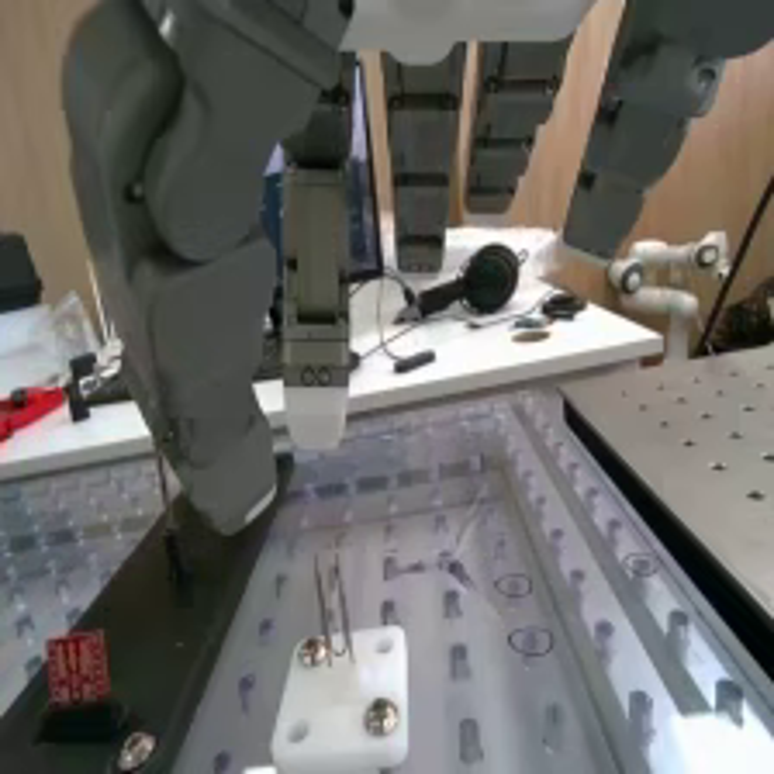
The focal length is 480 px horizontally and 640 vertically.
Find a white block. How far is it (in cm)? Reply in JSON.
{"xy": [354, 699], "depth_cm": 14.3}
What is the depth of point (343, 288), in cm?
12.8
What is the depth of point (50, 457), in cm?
66.3
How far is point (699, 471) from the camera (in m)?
0.230
